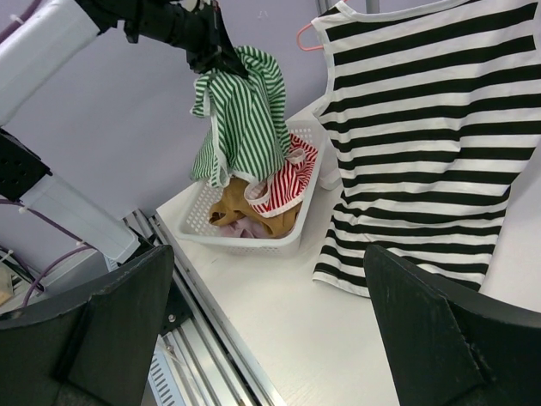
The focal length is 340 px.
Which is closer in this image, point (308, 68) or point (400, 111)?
point (400, 111)

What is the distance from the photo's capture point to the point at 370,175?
0.635 m

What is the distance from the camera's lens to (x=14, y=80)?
404mm

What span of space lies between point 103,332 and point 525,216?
2.225 ft

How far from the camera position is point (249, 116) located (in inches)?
22.69

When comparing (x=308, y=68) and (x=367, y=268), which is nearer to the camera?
(x=367, y=268)

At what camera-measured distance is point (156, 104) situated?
81.5 cm

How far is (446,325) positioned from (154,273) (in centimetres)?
9.6

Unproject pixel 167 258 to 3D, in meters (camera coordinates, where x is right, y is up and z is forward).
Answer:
(-0.043, -0.023, 0.140)

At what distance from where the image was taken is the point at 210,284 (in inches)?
26.49

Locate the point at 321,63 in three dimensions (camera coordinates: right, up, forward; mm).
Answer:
(156, 426, 1029)

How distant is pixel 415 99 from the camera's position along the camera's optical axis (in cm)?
53.7

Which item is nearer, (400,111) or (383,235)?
(400,111)

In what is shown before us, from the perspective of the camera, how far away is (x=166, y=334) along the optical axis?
626 mm

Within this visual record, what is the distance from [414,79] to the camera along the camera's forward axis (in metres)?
0.519

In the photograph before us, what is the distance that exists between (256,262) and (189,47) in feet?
1.331

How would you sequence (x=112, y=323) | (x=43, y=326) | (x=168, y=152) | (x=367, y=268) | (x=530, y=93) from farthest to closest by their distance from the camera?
(x=168, y=152)
(x=530, y=93)
(x=367, y=268)
(x=112, y=323)
(x=43, y=326)

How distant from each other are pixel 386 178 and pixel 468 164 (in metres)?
0.133

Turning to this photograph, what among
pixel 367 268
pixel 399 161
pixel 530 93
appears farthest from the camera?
pixel 399 161

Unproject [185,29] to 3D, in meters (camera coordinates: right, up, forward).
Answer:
(-0.130, 0.265, 0.513)

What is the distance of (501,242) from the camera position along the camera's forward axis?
0.548 meters

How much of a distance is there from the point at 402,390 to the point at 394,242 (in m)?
0.517
